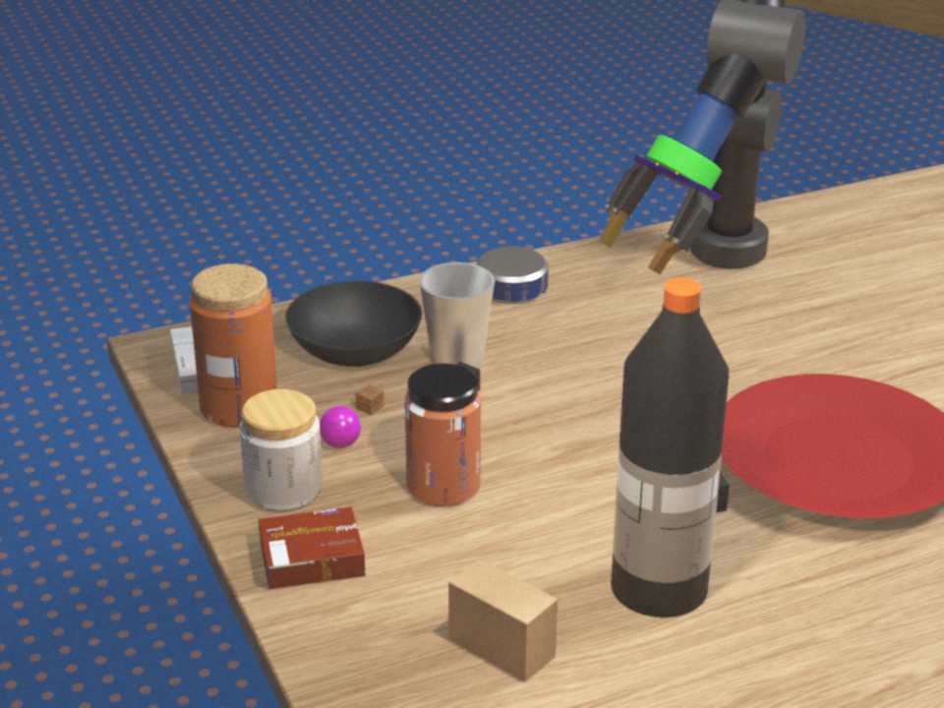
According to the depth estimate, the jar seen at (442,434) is 1.58 m from the camera.
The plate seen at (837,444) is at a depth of 1.72 m.
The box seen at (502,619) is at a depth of 1.41 m.
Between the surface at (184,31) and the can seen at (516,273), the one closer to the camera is the can seen at (516,273).
